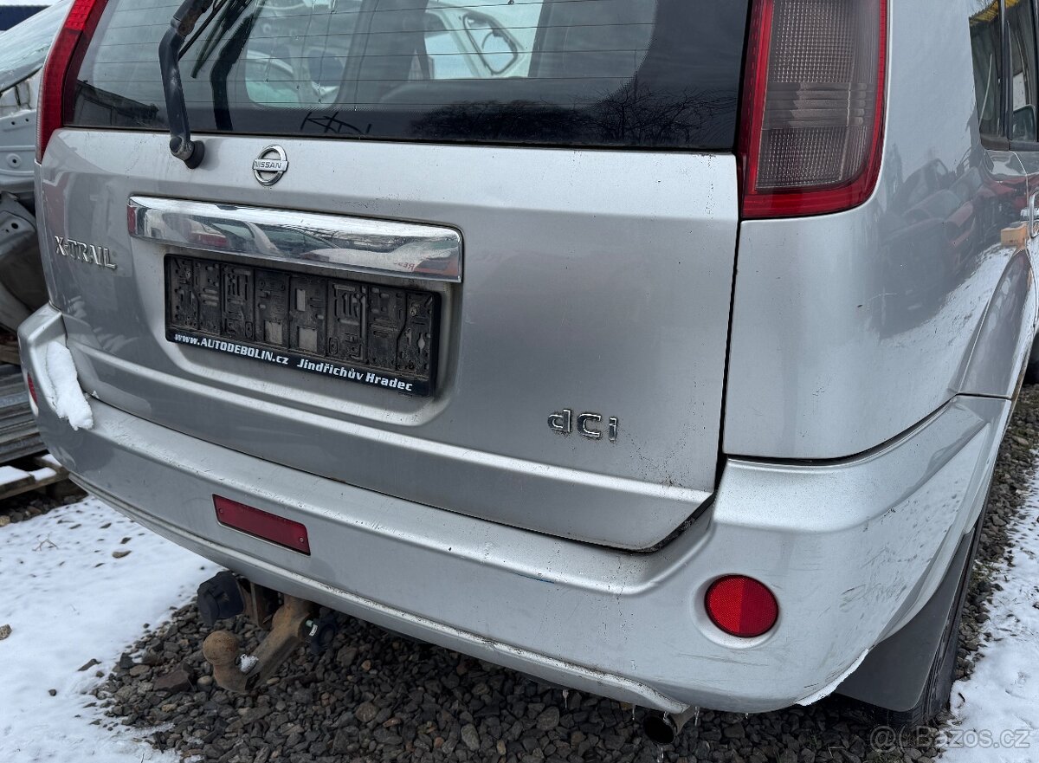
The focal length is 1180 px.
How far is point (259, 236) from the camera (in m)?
1.913
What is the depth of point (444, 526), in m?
1.846
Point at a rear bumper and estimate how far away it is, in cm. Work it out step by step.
Position in the image: (560, 585)
Opposite edges: (80, 482), (938, 577)
Size in pixels = sqrt((938 - 80)^2 + (577 - 482)^2) = 863 px
Actual size ≈ 128.7 cm
Depth = focal length * actual size / size in pixels = 1180 * 128.7 / 863 = 176.0 cm
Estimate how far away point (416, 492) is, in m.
1.883
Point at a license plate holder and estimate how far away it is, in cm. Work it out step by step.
Position in the image: (306, 321)
Opposite edges: (166, 292), (436, 348)
Size in pixels = sqrt((436 - 166)^2 + (348 - 292)^2) = 276 px
Actual size ≈ 45.3 cm
Depth = focal length * actual size / size in pixels = 1180 * 45.3 / 276 = 193.7 cm
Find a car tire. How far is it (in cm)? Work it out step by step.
Position in the image: (940, 659)
Opposite edges: (913, 726), (984, 514)
Size in pixels = sqrt((984 - 913)^2 + (726 - 514)^2) = 224 px
Actual size ≈ 45.1 cm
Depth = focal length * actual size / size in pixels = 1180 * 45.1 / 224 = 237.6 cm
